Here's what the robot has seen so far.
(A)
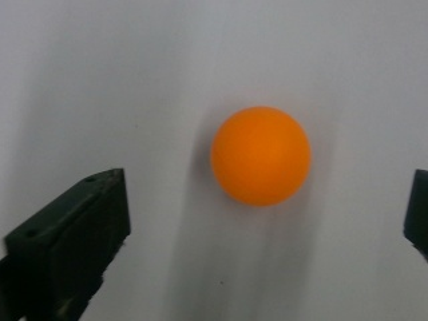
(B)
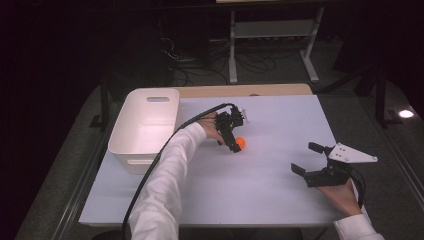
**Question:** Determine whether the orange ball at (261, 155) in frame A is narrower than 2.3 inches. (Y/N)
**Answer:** Y

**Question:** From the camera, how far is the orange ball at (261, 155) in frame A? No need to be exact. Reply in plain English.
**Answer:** The depth is 4 inches.

